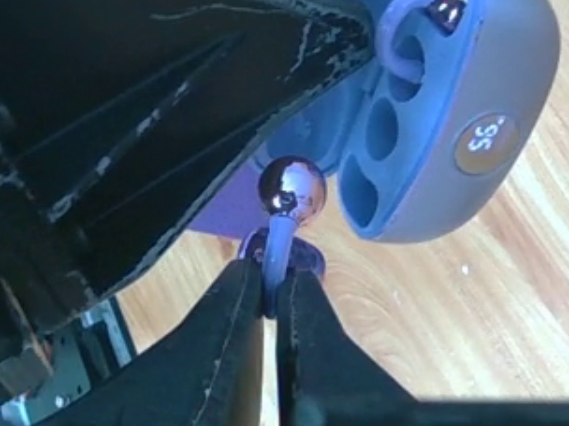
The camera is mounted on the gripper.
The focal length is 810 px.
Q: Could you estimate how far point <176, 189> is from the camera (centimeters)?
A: About 14.9cm.
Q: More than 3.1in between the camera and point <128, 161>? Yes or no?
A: Yes.
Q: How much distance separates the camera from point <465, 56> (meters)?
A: About 0.144m.
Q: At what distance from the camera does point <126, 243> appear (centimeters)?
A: About 14.5cm.
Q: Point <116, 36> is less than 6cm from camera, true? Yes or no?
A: No.
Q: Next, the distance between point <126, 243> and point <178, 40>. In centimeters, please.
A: About 3.8cm.
